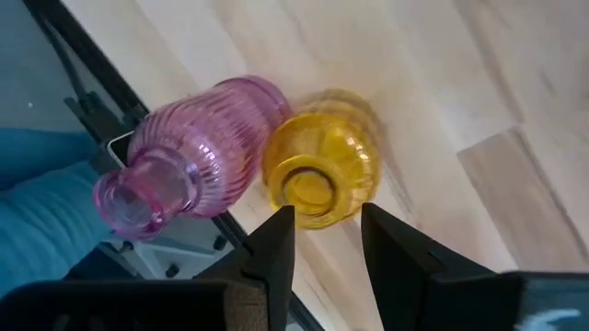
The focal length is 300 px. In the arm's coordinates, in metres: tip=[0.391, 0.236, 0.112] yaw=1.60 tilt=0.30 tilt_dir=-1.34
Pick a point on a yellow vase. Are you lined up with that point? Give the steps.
Yellow vase: pixel (321, 170)
Spot straight below the gripper: (341, 185)
Gap right in the image ≈ -0.010 m
Gap up in the image ≈ 0.005 m
Image right, in the arm's axes = (cos(yaw), sin(yaw)) = (cos(1.60), sin(1.60)) = (-0.029, 1.000)
Image up, in the arm's axes = (-sin(yaw), cos(yaw)) = (-1.000, -0.029)
Move = gap right · image right + gap up · image up = -0.010 · (-0.029, 1.000) + 0.005 · (-1.000, -0.029) = (-0.005, -0.010) m
New position = tip + move = (0.391, 0.236) + (-0.005, -0.010) = (0.386, 0.226) m
Distance to move = √((-0.005)² + (-0.010)²) = 0.011 m
Lined up (within 0.02 m)? 0.011 < 0.02, so yes
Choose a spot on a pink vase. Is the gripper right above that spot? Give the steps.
Pink vase: pixel (199, 146)
Spot straight below the gripper: (341, 185)
Gap right in the image ≈ -0.068 m
Gap up in the image ≈ 0.013 m
Image right, in the arm's axes = (cos(yaw), sin(yaw)) = (cos(1.60), sin(1.60)) = (-0.029, 1.000)
Image up, in the arm's axes = (-sin(yaw), cos(yaw)) = (-1.000, -0.029)
Move = gap right · image right + gap up · image up = -0.068 · (-0.029, 1.000) + 0.013 · (-1.000, -0.029) = (-0.011, -0.068) m
New position = tip + move = (0.391, 0.236) + (-0.011, -0.068) = (0.380, 0.168) m
Distance to move = √((-0.011)² + (-0.068)²) = 0.069 m
Lined up (within 0.02 m)? 0.069 ≥ 0.02, so no
